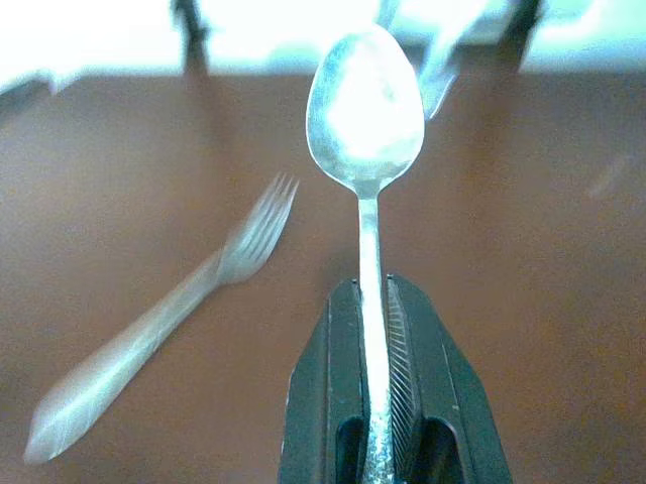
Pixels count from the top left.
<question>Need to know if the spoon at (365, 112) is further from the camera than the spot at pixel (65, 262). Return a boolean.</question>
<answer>false</answer>
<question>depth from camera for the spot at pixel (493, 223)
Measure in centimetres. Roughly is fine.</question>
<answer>22 centimetres</answer>
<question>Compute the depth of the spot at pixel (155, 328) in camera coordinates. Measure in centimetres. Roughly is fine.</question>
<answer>18 centimetres</answer>
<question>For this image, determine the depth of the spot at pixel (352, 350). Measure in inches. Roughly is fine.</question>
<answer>3 inches</answer>
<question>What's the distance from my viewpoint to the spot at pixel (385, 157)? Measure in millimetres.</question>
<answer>129 millimetres</answer>
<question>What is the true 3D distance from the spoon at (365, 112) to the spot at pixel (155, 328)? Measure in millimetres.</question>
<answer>132 millimetres</answer>
